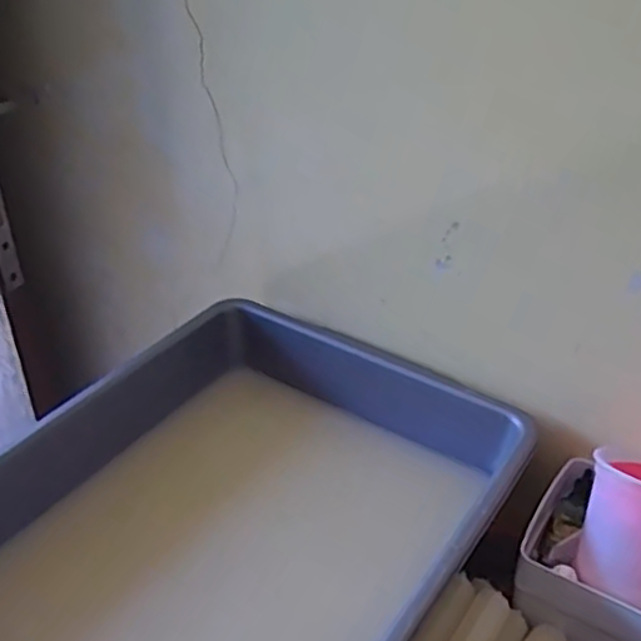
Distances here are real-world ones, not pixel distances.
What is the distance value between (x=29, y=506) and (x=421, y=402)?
0.329 metres

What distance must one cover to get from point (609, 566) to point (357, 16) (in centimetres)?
39.2

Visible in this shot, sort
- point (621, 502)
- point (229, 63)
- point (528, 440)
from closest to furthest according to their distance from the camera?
point (621, 502) → point (528, 440) → point (229, 63)

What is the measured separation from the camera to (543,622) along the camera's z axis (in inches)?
19.39

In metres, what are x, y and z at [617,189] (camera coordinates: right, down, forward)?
(0.178, -0.077, 0.451)

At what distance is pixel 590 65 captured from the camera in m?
0.423

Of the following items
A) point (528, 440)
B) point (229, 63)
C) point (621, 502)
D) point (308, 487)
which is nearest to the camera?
point (621, 502)

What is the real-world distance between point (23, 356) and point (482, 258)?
47.8cm

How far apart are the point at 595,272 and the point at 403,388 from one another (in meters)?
0.211

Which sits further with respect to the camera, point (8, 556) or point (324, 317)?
point (324, 317)

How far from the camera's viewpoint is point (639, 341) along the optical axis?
0.491 metres

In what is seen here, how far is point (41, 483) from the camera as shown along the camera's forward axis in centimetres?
52.5

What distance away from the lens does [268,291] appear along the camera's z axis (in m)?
0.670

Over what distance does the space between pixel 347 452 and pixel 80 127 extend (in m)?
0.386

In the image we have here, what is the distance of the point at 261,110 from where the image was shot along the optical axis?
1.896ft

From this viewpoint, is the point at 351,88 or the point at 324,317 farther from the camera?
the point at 324,317

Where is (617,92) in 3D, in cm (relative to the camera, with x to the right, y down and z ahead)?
(16.5, -12.5, 42.2)

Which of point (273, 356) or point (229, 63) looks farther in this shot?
point (273, 356)

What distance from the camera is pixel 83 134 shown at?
70.8 centimetres

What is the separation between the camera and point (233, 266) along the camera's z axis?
68.6cm

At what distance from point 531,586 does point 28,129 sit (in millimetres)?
571

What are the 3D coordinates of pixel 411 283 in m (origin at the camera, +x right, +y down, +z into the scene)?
(0.071, -0.027, 0.585)

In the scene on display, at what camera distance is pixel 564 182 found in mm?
462
